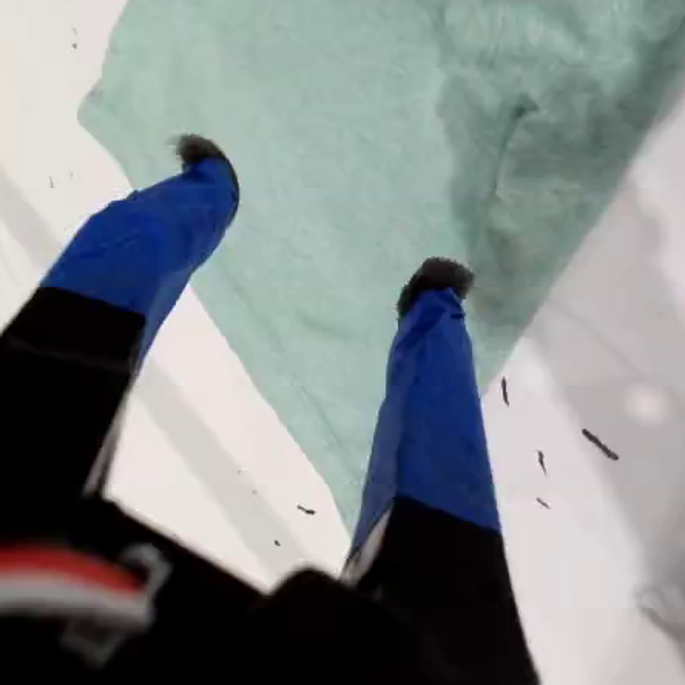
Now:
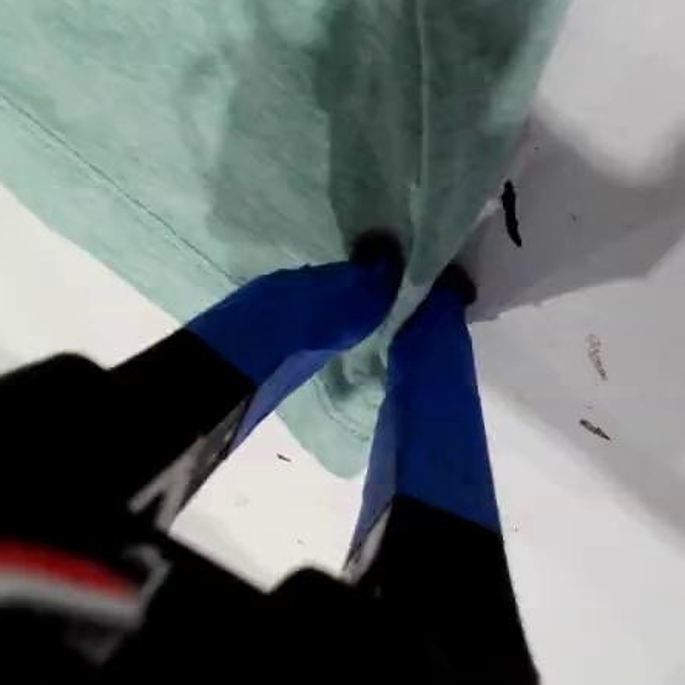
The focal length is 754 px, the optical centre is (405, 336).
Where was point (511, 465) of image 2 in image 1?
[525, 505]
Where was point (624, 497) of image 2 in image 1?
[586, 530]
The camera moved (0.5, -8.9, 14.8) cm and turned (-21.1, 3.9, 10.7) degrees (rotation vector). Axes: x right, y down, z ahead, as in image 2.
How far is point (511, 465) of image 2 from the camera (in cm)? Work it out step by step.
Match in image 1: (525, 505)
Lens distortion: small
With the camera's turn undone = (525, 505) rotated by (21.1, -3.9, -10.7) degrees = (475, 205)
Disparity in y = 205 - 465 = -260 px
Pixels from centre = 205 - 336 = -131 px
Depth = (focal length * move down - pixels from centre * move ahead) / disparity = (754 * (-8.9) - (-131) * 14.8) / (-260) = (-6710.6 - (-1938.8)) / (-260) = -4771.8 / (-260) = 18.4 cm
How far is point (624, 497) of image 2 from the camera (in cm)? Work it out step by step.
Match in image 1: (586, 530)
Lens distortion: small
With the camera's turn undone = (586, 530) rotated by (21.1, -3.9, -10.7) degrees = (536, 218)
Disparity in y = 218 - 497 = -279 px
Pixels from centre = 218 - 336 = -118 px
Depth = (focal length * move down - pixels from centre * move ahead) / disparity = (754 * (-8.9) - (-118) * 14.8) / (-279) = (-6710.6 - (-1746.4)) / (-279) = -4964.2 / (-279) = 17.8 cm
